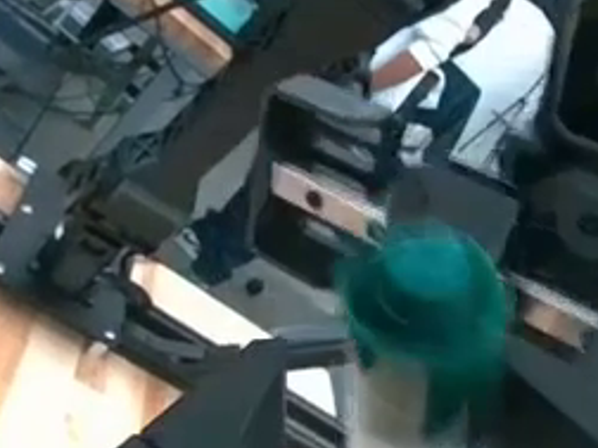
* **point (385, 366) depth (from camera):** 88 mm
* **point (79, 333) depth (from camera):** 657 mm
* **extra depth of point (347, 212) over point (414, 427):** 108 mm
